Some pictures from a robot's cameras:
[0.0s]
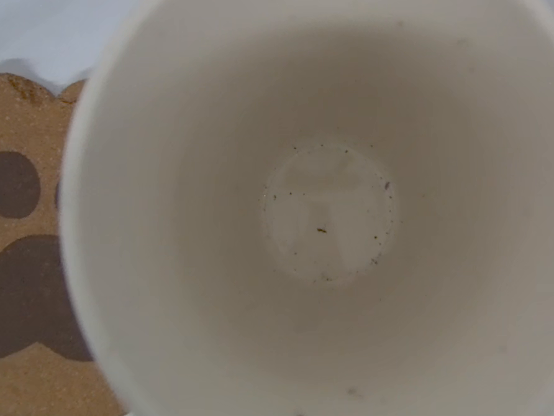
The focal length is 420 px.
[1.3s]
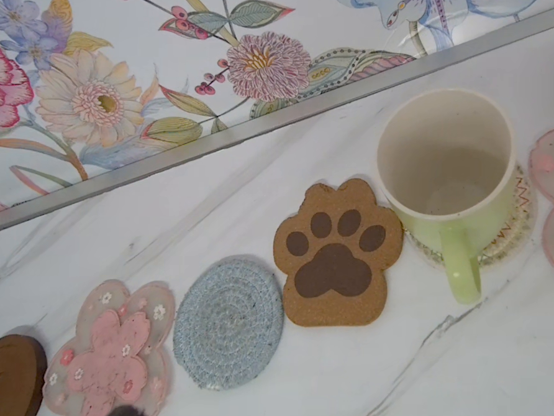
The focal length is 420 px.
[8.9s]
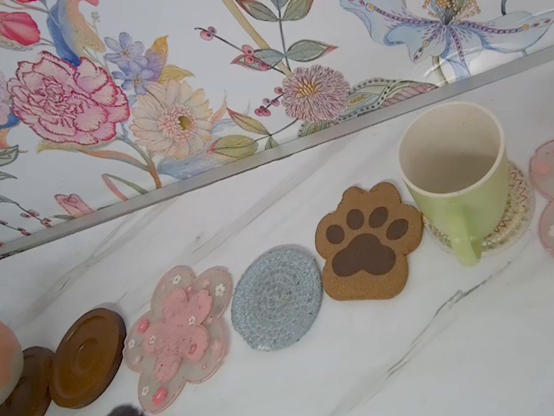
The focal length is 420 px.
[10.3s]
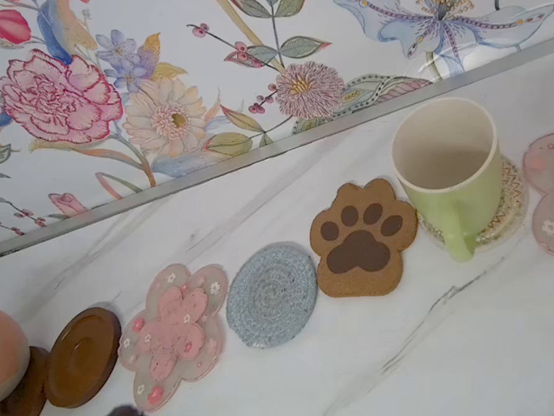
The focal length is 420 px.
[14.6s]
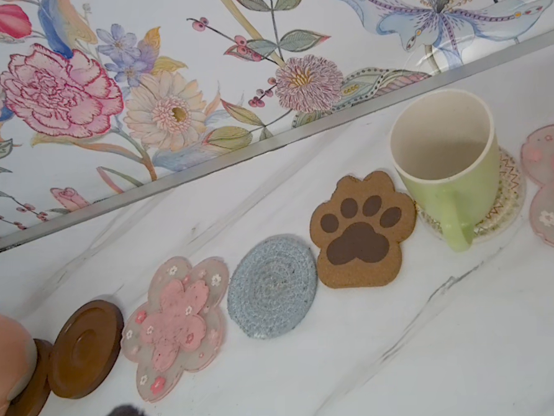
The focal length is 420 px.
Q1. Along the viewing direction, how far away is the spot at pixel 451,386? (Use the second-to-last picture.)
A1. 324 millimetres

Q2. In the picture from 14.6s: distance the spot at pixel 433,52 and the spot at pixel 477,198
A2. 247 millimetres

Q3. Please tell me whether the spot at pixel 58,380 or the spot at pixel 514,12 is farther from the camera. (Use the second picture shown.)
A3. the spot at pixel 58,380

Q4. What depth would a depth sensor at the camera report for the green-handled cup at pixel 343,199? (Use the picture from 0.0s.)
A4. 158 millimetres

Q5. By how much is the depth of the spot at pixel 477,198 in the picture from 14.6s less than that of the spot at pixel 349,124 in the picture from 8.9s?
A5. 229 millimetres

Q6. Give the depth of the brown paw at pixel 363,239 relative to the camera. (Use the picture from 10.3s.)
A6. 420 millimetres

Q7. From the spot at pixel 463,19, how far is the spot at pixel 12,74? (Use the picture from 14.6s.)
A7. 537 millimetres

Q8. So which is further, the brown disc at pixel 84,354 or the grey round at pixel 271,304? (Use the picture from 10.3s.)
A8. the brown disc

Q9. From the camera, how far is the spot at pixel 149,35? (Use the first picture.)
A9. 63 millimetres

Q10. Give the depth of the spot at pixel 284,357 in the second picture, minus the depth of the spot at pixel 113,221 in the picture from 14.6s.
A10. -323 millimetres

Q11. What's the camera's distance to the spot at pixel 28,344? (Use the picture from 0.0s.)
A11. 174 millimetres

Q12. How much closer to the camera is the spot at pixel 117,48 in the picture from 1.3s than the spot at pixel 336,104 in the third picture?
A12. 113 millimetres

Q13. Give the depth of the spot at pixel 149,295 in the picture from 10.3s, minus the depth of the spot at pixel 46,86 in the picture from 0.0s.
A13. 377 millimetres

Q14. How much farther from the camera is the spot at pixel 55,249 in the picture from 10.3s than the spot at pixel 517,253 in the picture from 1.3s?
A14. 430 millimetres

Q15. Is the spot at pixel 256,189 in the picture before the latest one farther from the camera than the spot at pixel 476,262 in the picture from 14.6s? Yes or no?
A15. yes

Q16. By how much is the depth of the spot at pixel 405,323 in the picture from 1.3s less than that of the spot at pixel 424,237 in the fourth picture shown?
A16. 80 millimetres

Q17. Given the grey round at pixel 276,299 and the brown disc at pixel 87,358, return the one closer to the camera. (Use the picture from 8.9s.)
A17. the grey round

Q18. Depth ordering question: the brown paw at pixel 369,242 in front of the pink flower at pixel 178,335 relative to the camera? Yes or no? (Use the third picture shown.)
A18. yes

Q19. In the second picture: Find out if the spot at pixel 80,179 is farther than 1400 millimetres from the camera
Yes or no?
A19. no

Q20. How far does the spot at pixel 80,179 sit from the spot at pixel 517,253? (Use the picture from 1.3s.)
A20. 535 millimetres

